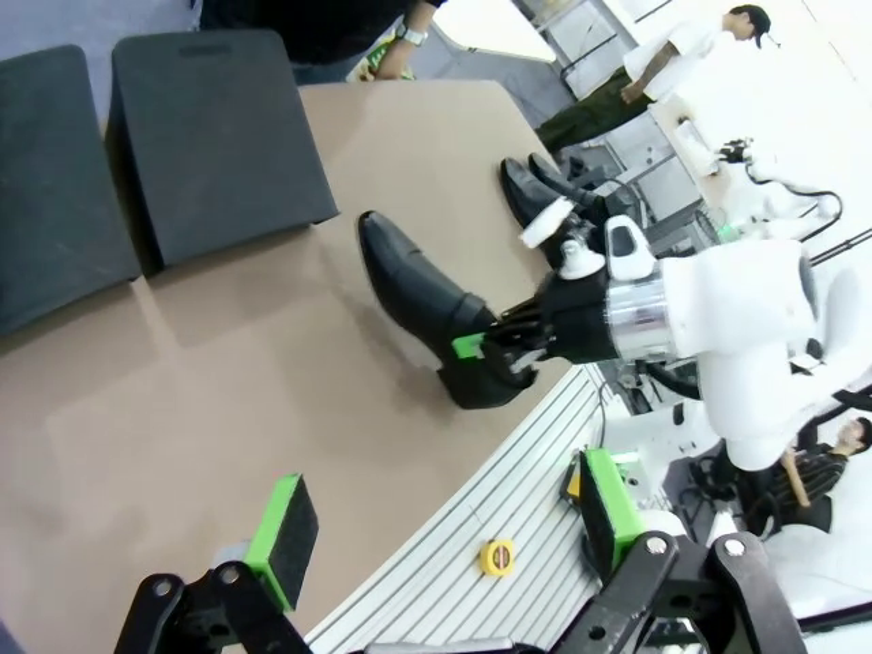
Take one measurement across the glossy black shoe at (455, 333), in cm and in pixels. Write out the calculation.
True size ≈ 26.5 cm
Endpoints: (365, 214), (508, 402)
Size in pixels = √((508 - 365)² + (402 - 214)²) = 236 px
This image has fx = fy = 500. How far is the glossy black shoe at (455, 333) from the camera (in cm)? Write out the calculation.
Distance from the camera = focal length · true size / size in pixels = 500 · 26.5 / 236 = 56.1 cm
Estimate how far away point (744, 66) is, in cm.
286.4
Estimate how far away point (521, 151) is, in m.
0.987
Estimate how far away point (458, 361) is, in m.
0.545
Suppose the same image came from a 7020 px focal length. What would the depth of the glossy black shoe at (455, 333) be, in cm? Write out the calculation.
Distance from the camera = focal length · true size / size in pixels = 7020 · 26.5 / 236 = 788.3 cm
